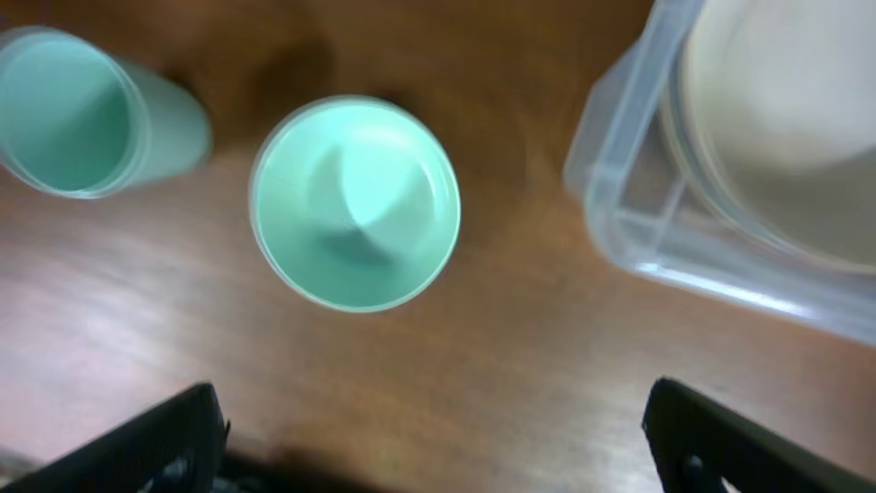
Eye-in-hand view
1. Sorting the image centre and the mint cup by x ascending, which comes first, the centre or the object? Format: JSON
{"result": "the object"}
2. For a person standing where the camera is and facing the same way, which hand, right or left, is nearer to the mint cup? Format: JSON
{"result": "left"}
